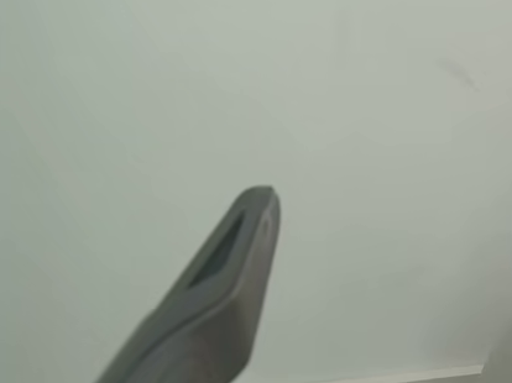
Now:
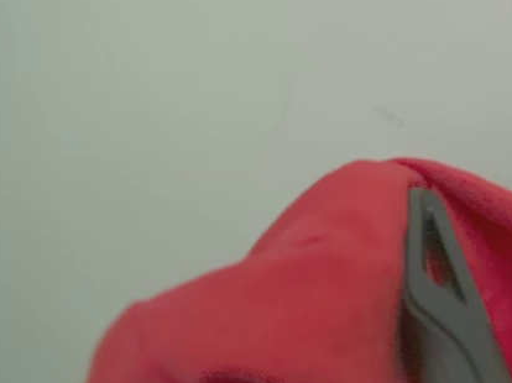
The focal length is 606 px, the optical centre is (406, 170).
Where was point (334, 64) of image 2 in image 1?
[398, 4]
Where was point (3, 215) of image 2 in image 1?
[12, 149]
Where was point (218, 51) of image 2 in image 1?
out of view
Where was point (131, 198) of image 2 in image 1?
[156, 140]
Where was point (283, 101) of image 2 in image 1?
[336, 43]
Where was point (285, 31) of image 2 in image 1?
out of view
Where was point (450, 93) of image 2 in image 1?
out of view
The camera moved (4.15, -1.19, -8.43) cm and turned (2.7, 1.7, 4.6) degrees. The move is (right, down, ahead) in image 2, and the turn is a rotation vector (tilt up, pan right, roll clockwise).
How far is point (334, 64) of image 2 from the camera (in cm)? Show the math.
Same point in image 1: (398, 4)
Lens distortion: small
Without the rotation = (398, 4) rotated by (-2.7, -1.7, -4.6) degrees = (368, 36)
Shift in x = 368 - 334 = 34 px
Pixels from centre = 368 - 406 = -38 px
Depth = (focal length * move right - pixels from centre * move ahead) / shift = (606 * 4.15 - (-38) * (-8.43)) / 34 = (2514.9 - 320.34) / 34 = 2194.56 / 34 = 64.5 cm
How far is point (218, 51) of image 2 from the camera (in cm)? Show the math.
Same point in image 1: out of view, so can't triangulate
Estimated depth ≈ 62.6 cm
